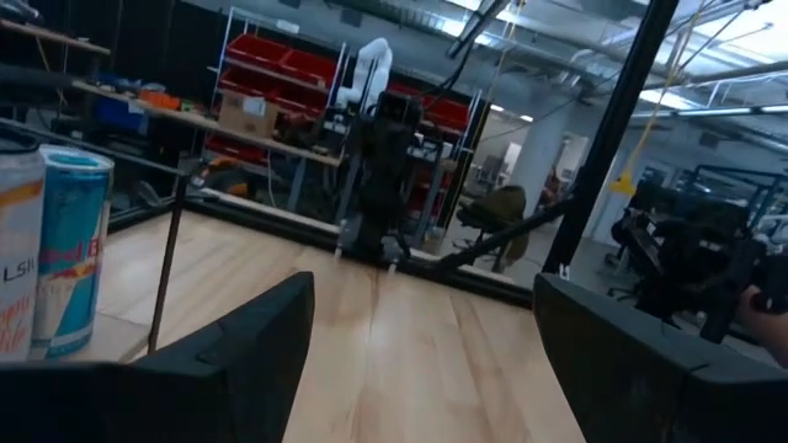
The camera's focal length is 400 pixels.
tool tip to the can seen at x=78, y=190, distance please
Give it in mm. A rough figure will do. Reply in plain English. Distance from the fingertips to the can seen at x=78, y=190: 245 mm.
